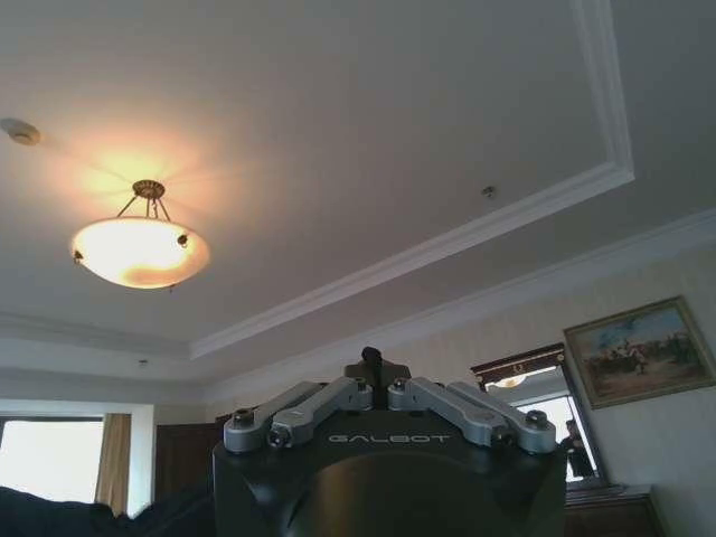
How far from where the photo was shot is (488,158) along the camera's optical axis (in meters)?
2.199

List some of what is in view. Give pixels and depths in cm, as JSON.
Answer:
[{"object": "glowing ceiling lamp", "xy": [140, 250], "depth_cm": 172.4}]

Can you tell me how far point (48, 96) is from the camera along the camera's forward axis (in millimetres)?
1506

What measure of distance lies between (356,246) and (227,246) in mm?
798

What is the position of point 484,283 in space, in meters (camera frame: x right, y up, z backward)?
(1.035, -0.095, -3.460)

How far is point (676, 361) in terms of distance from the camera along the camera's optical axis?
279.8 centimetres

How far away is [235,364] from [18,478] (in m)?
2.181

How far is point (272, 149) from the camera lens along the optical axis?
1.906 m

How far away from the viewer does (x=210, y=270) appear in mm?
2790

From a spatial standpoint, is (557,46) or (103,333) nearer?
(557,46)

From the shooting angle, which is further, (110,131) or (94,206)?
(94,206)

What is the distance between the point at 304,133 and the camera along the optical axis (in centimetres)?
185.0

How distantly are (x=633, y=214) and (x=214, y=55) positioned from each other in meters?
2.622

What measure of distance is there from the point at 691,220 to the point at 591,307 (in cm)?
84.8

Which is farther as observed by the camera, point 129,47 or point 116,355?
point 116,355

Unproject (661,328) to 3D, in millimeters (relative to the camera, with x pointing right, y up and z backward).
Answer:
(2043, -377, -2887)

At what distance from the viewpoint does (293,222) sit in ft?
8.050

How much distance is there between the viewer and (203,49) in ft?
4.711
